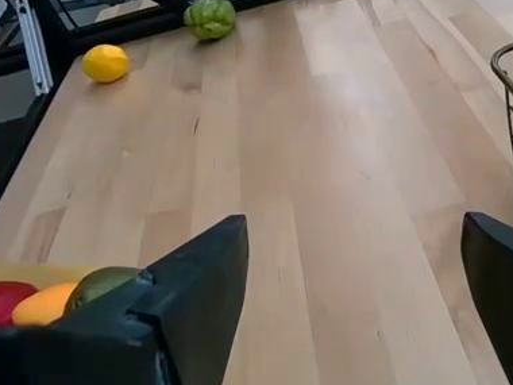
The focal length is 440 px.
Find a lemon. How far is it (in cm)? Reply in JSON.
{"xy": [104, 61], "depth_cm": 60.9}
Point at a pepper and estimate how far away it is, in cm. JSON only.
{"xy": [211, 15], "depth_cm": 62.3}
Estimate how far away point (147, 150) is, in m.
0.494
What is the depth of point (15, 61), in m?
0.732
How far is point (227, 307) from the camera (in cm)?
9.0
